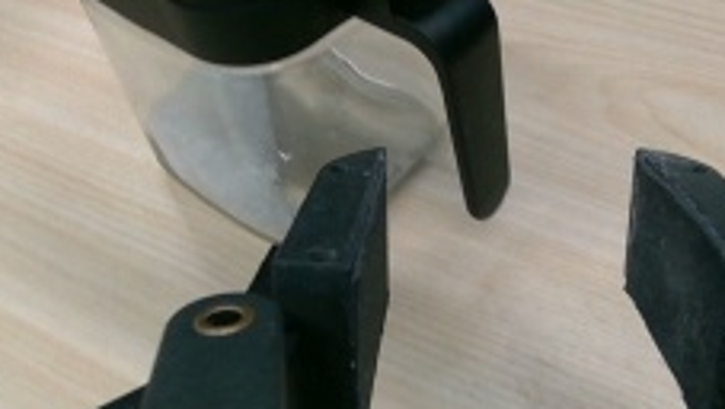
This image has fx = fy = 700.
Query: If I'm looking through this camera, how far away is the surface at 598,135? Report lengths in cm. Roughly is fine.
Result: about 21 cm
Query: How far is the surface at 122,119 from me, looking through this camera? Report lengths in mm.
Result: about 234 mm
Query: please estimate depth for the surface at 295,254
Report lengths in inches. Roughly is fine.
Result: about 3 in
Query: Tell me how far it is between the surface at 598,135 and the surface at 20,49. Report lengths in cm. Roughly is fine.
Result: about 21 cm
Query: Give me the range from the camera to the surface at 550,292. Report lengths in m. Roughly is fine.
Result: about 0.18 m
